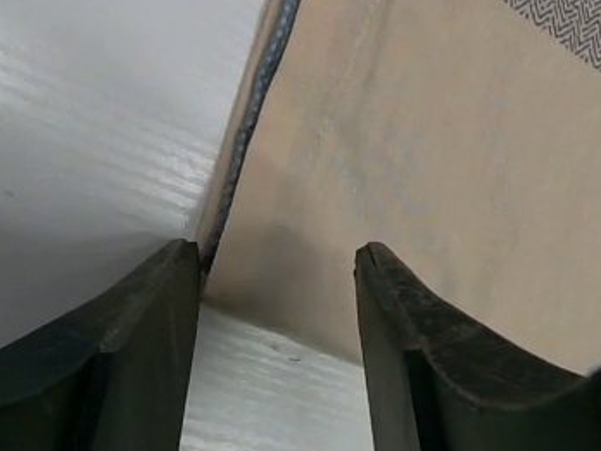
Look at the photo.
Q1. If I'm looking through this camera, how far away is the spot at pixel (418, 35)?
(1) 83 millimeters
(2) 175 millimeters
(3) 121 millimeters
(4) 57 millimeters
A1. 2

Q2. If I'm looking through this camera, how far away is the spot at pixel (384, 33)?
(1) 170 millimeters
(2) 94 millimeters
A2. 1

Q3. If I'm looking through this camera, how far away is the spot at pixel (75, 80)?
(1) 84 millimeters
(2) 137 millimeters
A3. 2

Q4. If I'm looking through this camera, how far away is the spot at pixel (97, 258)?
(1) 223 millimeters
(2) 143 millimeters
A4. 2

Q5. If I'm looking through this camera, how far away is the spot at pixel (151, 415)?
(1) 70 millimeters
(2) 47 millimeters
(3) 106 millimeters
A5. 3

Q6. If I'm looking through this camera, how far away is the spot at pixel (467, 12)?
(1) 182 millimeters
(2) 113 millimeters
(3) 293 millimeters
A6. 1

